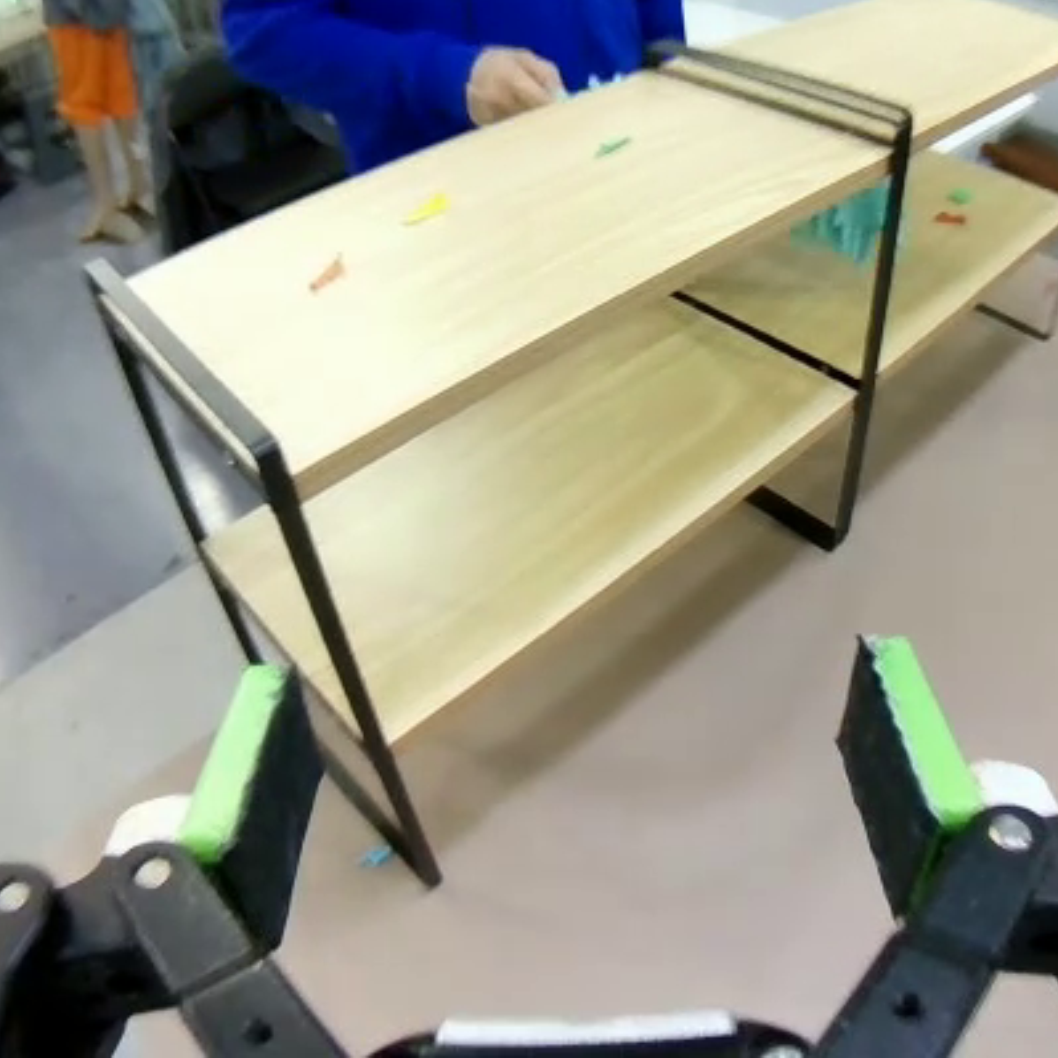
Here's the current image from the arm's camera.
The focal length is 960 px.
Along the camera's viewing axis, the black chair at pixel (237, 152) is 180.5cm out.
